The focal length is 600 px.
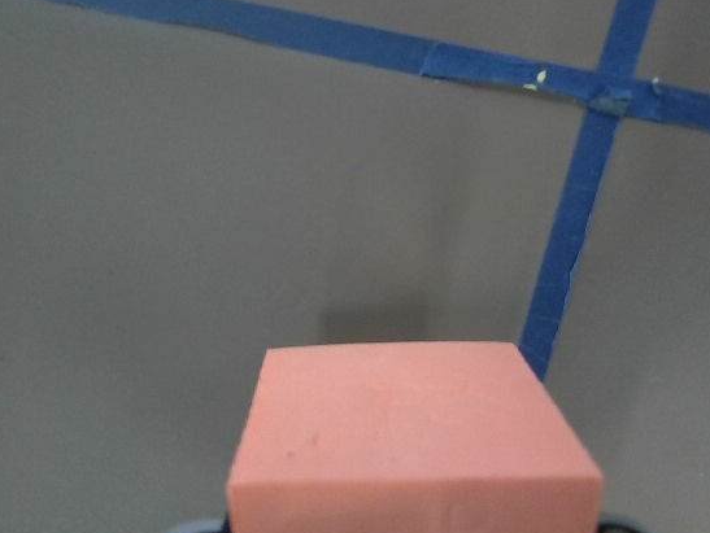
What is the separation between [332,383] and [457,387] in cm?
2.7

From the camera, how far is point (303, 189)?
0.557 feet

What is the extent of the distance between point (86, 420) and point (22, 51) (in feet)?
0.36

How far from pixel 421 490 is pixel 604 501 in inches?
4.38

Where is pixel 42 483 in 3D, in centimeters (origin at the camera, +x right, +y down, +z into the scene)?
(-9.9, 6.9, 19.0)

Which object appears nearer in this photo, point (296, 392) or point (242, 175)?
point (296, 392)

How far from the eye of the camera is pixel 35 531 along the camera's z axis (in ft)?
0.63

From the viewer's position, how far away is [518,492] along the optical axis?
10.1cm

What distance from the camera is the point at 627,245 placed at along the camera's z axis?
0.17 meters

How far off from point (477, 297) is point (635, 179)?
5.4cm

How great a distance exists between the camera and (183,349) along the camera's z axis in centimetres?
18.0

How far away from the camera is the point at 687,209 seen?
167mm

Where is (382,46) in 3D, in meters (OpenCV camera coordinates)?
(0.007, -0.059, 0.162)

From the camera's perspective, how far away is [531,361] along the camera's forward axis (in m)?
0.18

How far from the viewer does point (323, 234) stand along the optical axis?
0.564 ft

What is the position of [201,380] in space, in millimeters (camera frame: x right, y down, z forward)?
(-46, 34, 181)

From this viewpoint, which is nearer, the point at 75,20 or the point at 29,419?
the point at 75,20

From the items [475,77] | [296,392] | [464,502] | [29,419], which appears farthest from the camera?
[29,419]

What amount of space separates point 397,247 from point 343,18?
64mm

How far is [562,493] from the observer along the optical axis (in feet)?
0.33

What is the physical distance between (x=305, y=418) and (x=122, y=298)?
0.09 meters

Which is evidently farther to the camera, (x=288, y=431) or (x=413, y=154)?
(x=413, y=154)

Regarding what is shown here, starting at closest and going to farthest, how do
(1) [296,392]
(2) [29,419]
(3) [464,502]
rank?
(3) [464,502] → (1) [296,392] → (2) [29,419]
